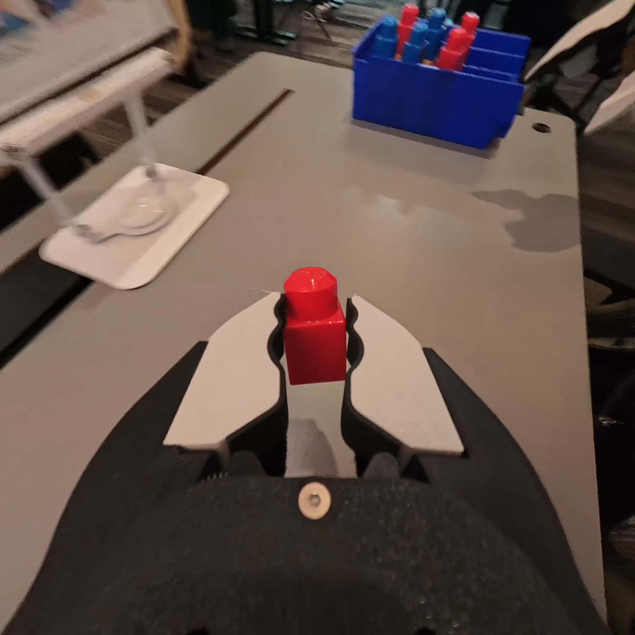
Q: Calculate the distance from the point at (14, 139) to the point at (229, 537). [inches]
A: About 12.8in
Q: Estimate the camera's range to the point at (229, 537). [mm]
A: About 45mm
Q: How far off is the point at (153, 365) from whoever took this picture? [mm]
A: About 286mm
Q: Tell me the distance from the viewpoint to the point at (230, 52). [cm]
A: About 242.9cm
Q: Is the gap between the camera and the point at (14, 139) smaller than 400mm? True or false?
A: True
